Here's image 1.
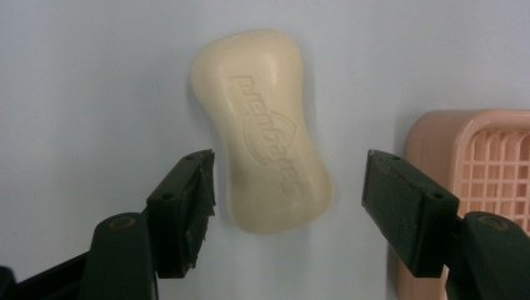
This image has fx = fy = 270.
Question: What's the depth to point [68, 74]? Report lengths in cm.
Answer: Seen from the camera, point [68, 74] lies at a depth of 13.0 centimeters.

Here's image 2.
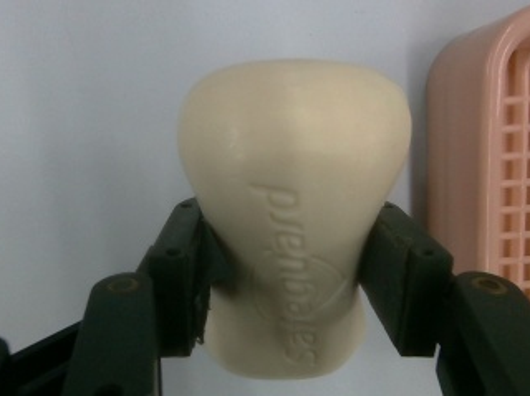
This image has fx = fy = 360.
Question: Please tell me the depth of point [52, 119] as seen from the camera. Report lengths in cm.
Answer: The depth of point [52, 119] is 13.8 centimeters.

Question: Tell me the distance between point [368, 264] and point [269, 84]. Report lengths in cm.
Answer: From point [368, 264] to point [269, 84] it is 5.0 centimeters.

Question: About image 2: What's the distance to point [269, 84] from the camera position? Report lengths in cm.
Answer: The depth of point [269, 84] is 7.1 centimeters.

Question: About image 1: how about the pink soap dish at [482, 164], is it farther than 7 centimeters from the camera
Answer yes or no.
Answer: Yes.

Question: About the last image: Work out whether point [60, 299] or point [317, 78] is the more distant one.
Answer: Depth comparison of point [60, 299] and point [317, 78]: the farther is point [60, 299].

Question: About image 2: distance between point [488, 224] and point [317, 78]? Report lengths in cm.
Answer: The straight-line distance between point [488, 224] and point [317, 78] is 8.4 centimeters.

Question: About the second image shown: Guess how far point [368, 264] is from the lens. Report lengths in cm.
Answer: The depth at point [368, 264] is 9.0 centimeters.

